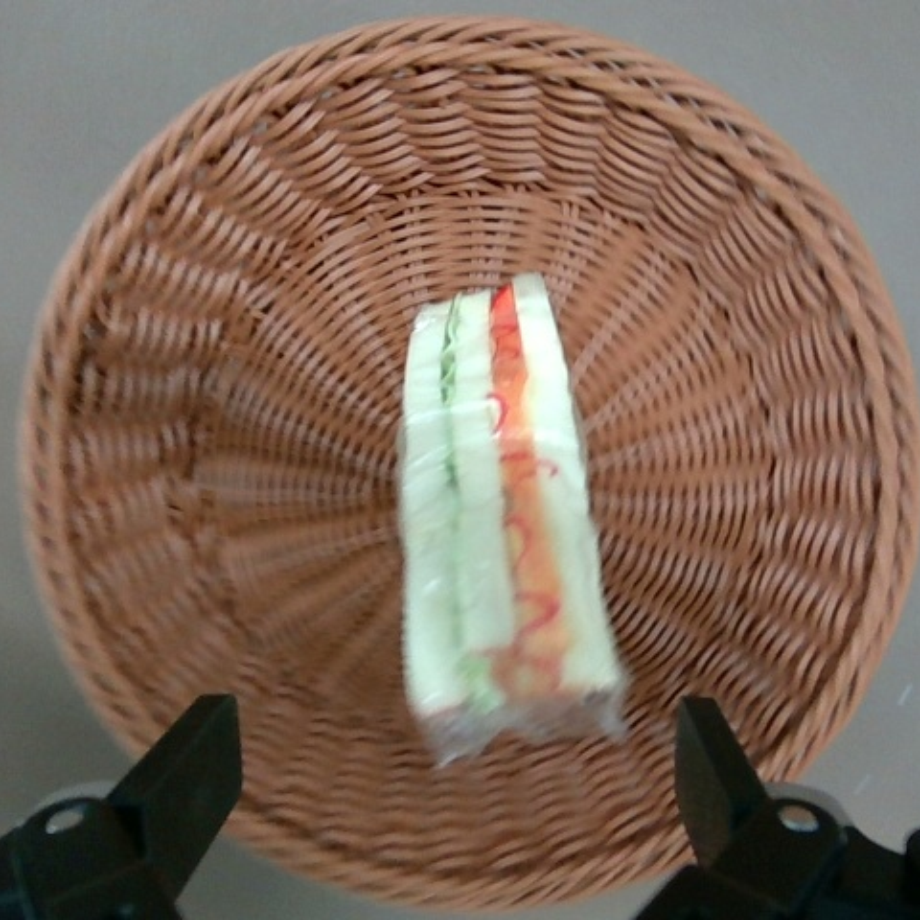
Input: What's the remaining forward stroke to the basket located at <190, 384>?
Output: Around 12.5 cm forward.
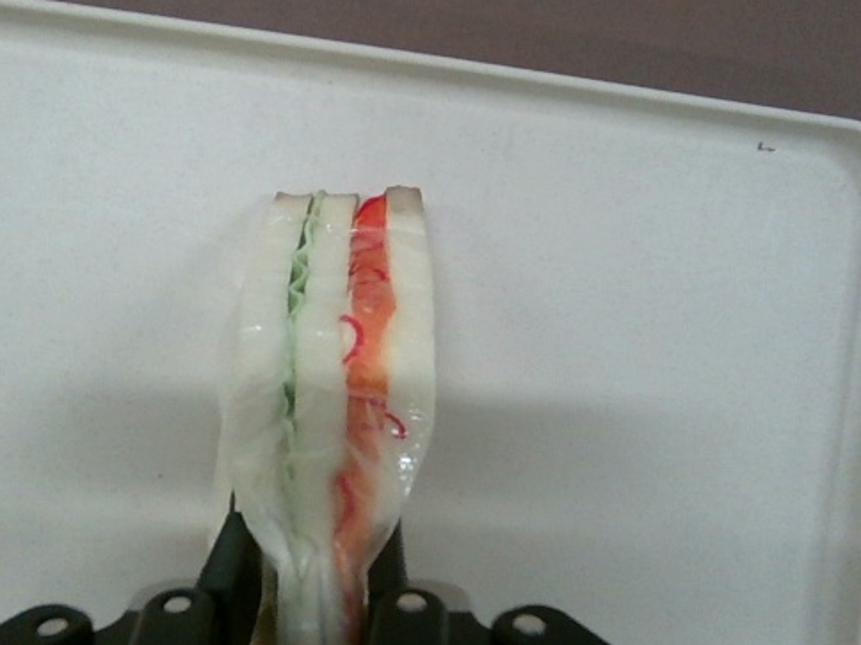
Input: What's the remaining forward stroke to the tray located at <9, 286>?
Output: Around 5.4 cm forward.
